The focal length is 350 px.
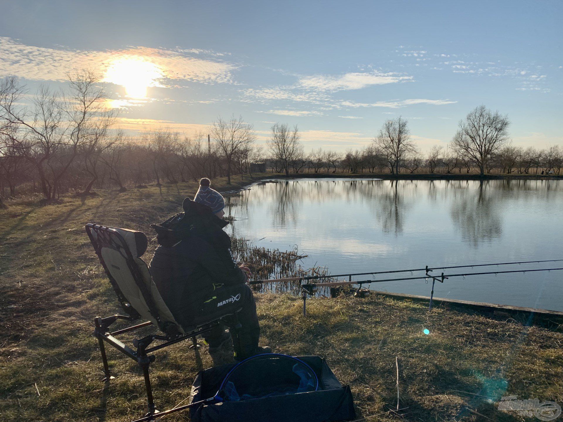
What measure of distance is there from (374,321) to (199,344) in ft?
5.91

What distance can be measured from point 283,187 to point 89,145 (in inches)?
813

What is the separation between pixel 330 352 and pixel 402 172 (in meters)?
62.4

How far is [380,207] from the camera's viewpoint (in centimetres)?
2008

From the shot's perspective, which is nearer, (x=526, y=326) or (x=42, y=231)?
(x=526, y=326)

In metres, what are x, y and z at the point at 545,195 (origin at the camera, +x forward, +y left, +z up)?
(24.80, -18.80, 1.09)

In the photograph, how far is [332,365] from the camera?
285cm

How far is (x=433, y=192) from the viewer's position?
30156 mm

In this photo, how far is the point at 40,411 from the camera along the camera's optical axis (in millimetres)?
2256

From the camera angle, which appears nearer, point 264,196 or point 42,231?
point 42,231

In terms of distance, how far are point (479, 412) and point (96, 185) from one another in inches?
1185

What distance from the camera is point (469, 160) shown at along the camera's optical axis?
5325 cm

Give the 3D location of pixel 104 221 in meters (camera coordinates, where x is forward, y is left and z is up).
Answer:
(10.75, 5.46, -0.34)

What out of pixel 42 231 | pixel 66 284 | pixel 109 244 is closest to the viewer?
pixel 109 244

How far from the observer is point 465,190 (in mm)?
30500

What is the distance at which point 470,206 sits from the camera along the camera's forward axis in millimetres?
19656

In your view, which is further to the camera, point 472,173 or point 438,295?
point 472,173

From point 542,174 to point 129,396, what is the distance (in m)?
60.1

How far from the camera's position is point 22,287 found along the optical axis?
4656 mm

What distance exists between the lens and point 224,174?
4681 centimetres

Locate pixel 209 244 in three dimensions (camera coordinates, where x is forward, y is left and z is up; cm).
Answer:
(237, 49, -23)

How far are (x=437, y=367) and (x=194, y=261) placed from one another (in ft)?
6.80

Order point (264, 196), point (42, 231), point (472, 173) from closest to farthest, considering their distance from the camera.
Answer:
point (42, 231) < point (264, 196) < point (472, 173)
